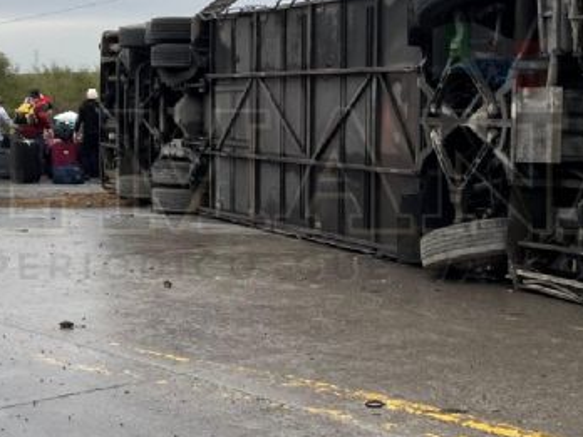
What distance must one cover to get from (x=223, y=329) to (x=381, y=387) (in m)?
1.87

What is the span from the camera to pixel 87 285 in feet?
31.2

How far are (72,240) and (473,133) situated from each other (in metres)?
5.09

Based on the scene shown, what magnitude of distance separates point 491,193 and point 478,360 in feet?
9.96

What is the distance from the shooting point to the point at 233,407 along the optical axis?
226 inches

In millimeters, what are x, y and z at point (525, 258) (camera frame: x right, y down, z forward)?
(1921, 334, 9108)

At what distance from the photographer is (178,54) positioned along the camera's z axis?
48.5 feet

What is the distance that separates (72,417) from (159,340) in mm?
1765

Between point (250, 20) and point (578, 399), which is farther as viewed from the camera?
point (250, 20)

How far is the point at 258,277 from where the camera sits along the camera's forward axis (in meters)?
9.92

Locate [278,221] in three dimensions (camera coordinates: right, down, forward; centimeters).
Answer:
(-13, 4, 1295)

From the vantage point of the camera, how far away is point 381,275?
10.1m

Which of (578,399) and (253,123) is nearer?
(578,399)

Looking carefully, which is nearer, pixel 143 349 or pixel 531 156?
pixel 143 349

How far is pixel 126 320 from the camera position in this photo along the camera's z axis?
8009 mm

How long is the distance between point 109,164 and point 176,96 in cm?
305

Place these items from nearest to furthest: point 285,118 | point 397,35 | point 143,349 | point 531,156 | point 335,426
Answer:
point 335,426 < point 143,349 < point 531,156 < point 397,35 < point 285,118

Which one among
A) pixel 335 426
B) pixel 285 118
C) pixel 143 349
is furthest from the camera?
pixel 285 118

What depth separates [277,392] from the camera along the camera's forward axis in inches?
236

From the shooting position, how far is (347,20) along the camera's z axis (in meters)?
11.4

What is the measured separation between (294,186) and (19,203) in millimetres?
5930

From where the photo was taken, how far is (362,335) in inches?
294

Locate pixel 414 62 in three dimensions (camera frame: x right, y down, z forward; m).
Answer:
(1.13, -1.44, 10.24)
